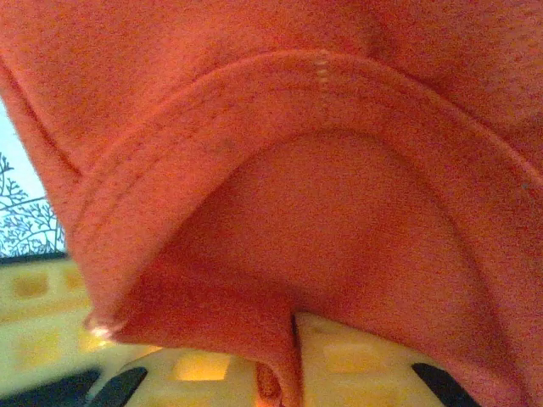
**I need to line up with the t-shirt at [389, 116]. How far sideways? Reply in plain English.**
The lateral shift required before the jaws line up with the t-shirt is 23 mm right.

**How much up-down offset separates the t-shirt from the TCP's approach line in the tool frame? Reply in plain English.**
In the gripper's frame, the t-shirt sits relative to its pointing line, up or down, at 59 mm up.

